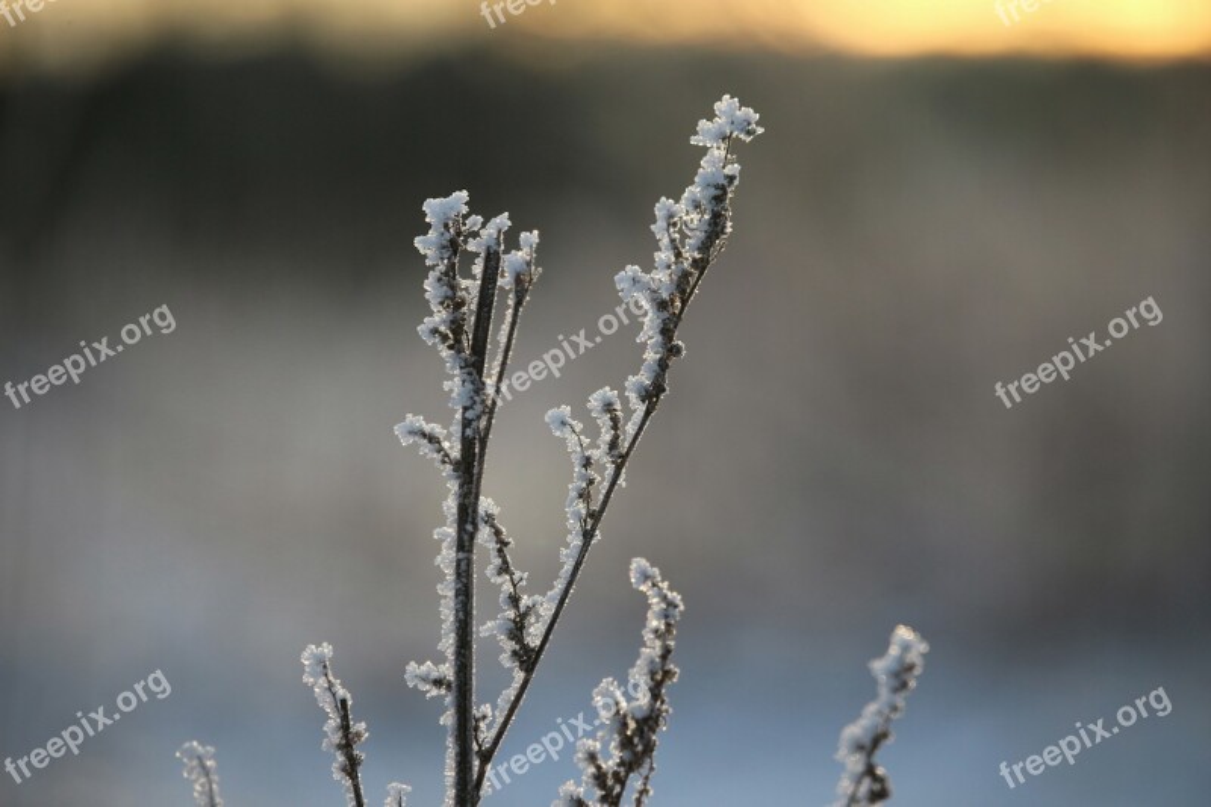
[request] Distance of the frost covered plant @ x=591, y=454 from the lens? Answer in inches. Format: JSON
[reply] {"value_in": 8.4}
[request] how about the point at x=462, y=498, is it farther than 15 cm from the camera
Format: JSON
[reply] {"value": true}
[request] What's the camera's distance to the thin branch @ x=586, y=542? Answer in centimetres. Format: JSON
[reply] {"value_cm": 20.8}
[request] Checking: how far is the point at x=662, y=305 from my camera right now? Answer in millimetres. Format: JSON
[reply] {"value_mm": 213}
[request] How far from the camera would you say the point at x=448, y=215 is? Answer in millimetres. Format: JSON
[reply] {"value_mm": 207}
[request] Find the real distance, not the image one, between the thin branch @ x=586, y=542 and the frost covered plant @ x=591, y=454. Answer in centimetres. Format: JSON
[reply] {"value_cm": 1.4}
